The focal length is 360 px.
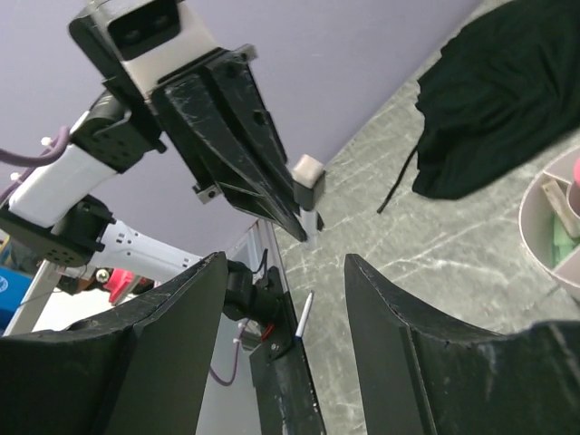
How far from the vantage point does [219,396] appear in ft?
2.292

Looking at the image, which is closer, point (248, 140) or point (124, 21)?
point (124, 21)

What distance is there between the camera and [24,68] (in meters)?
0.634

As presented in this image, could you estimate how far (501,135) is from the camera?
48.5 cm

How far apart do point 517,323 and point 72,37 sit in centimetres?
48.9

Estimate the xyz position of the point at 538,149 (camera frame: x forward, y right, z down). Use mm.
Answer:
(446, 306, -84)

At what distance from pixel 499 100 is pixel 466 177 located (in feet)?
0.389

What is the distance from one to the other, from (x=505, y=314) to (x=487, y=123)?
0.266 m

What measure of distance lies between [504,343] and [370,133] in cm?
74.5

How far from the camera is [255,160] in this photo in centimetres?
23.0

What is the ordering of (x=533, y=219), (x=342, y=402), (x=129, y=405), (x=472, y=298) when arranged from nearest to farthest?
(x=129, y=405), (x=533, y=219), (x=472, y=298), (x=342, y=402)

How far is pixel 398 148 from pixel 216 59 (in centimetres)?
50.1

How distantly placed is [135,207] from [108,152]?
54.2cm

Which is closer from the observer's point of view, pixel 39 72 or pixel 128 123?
pixel 128 123

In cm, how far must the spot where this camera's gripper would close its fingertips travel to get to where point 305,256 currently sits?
56.7

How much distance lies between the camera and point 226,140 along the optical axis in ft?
0.737

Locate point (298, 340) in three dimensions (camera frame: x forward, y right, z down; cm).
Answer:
(61.2, 0.3, 21.4)

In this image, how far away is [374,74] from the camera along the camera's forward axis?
77.0 cm

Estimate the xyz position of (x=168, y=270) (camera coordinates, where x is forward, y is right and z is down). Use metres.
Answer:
(0.555, -0.201, 0.086)

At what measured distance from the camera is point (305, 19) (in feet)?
2.241

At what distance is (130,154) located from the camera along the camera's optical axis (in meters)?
0.335

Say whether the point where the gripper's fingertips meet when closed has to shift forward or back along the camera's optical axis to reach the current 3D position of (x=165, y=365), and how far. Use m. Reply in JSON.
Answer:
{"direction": "back", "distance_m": 0.068}

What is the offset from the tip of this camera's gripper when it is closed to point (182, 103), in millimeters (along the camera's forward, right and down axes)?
(64, -63, -85)

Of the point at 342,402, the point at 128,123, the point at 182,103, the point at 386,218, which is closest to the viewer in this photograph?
the point at 182,103

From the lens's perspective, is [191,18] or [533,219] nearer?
[191,18]

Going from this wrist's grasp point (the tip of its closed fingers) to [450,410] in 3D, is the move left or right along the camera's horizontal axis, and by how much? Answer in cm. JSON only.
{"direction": "right", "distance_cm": 2.8}

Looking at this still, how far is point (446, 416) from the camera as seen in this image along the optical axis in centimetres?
5.5
